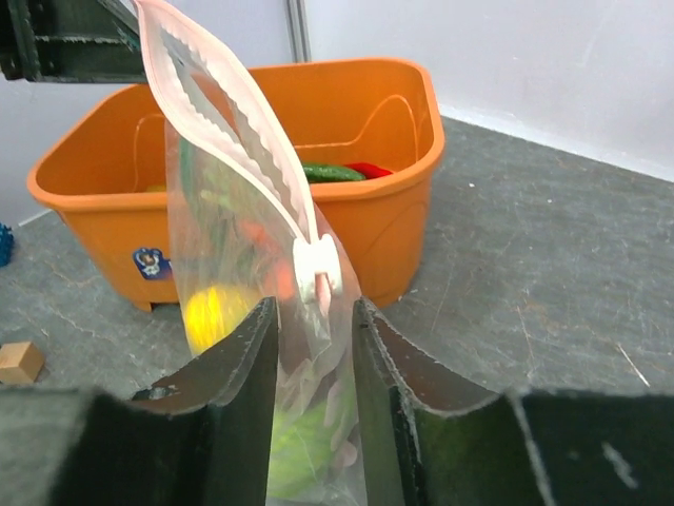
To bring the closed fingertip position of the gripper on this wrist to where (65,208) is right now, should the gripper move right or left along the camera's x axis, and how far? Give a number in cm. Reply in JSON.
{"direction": "left", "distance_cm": 22.2}

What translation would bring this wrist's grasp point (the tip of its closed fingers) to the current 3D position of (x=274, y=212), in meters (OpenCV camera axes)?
(-0.014, -0.031, 0.004)

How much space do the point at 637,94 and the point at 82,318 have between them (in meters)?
0.725

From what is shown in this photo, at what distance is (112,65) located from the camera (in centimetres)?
26.6

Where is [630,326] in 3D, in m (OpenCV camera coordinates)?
(0.271, 0.068, 0.428)

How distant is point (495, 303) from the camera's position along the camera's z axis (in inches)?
18.18

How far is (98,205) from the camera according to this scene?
36.7cm

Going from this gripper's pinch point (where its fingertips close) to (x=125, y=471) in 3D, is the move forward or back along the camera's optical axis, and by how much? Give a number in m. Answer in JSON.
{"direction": "back", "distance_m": 0.112}

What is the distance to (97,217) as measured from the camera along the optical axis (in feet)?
1.263

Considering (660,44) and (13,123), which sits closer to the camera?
(660,44)

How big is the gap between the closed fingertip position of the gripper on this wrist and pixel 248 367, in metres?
0.061

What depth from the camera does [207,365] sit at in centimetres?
8.9

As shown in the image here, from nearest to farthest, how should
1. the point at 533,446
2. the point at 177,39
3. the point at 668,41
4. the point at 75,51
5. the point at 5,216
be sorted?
the point at 533,446
the point at 177,39
the point at 75,51
the point at 668,41
the point at 5,216

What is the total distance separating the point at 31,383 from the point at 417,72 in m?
0.510

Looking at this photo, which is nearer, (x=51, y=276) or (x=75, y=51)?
(x=75, y=51)

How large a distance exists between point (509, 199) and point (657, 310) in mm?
210

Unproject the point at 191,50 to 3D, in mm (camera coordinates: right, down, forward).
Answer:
(-53, -73, 161)

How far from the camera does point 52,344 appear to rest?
0.473 meters

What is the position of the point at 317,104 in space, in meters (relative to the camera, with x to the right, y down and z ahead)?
(-0.025, -0.187, 0.576)

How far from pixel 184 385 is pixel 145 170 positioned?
56.5 cm

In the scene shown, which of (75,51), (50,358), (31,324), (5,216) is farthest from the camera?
(5,216)

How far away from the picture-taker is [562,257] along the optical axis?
502 mm

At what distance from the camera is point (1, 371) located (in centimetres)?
42.0

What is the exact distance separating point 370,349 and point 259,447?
3.1 cm

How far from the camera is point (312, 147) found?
61.0cm

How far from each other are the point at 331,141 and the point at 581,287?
1.126 feet

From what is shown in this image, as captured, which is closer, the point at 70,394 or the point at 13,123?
the point at 70,394
